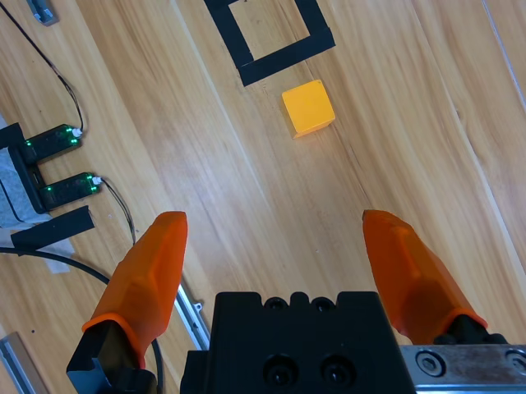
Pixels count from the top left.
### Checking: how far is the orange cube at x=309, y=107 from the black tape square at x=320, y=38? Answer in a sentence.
The orange cube at x=309, y=107 and the black tape square at x=320, y=38 sit about 3.5 inches from each other.

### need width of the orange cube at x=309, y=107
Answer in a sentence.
The real-world width of the orange cube at x=309, y=107 is close to 1.5 inches.

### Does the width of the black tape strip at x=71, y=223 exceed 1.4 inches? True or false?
False

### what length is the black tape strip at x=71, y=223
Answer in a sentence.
From one end to the other, the black tape strip at x=71, y=223 is roughly 3.4 inches.

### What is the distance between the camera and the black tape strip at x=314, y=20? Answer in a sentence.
The black tape strip at x=314, y=20 has a depth from the camera of 12.7 inches.

